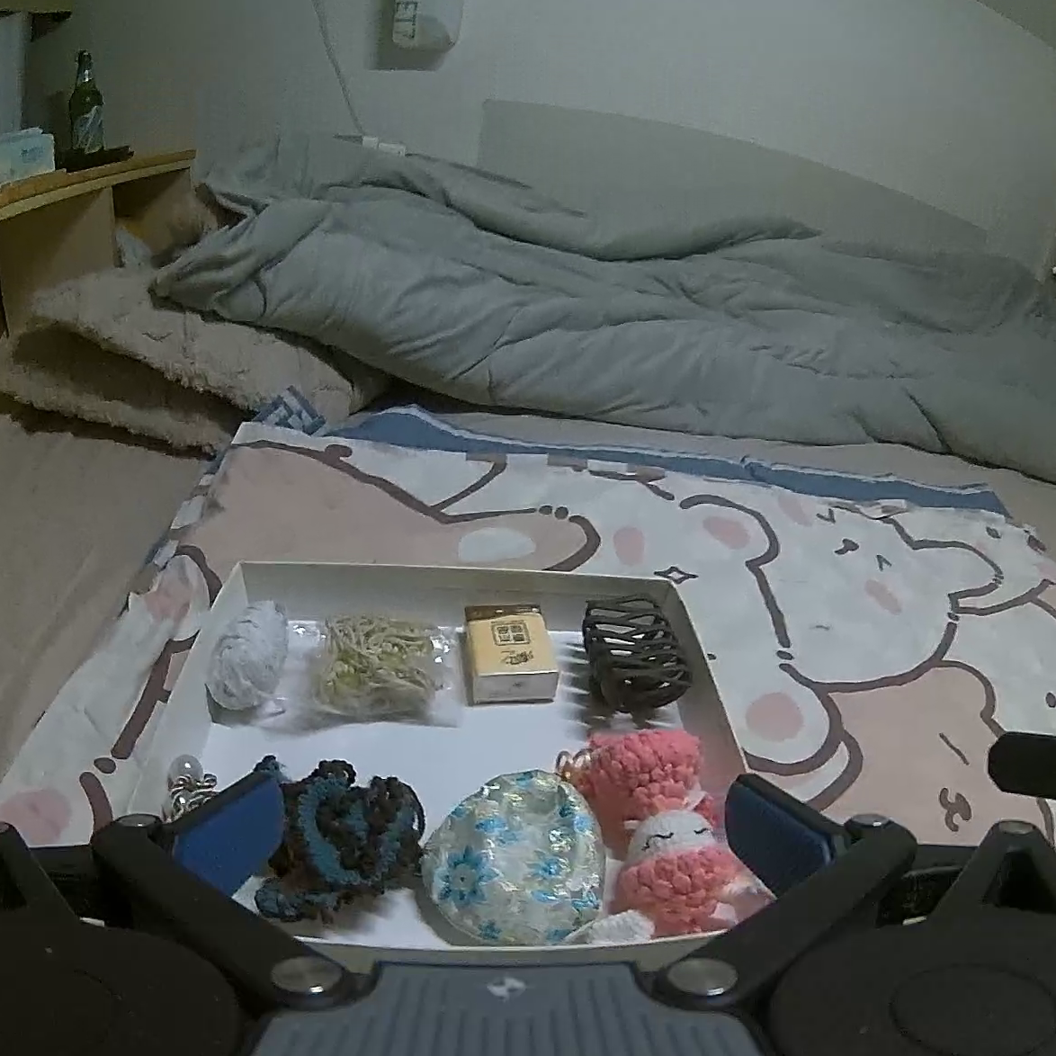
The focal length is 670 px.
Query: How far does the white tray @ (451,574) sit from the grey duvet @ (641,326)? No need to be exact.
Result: 543 mm
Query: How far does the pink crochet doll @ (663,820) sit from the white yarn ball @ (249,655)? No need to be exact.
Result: 253 mm
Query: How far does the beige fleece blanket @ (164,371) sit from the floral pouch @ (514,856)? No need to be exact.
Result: 617 mm
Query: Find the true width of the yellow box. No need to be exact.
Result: 57 mm
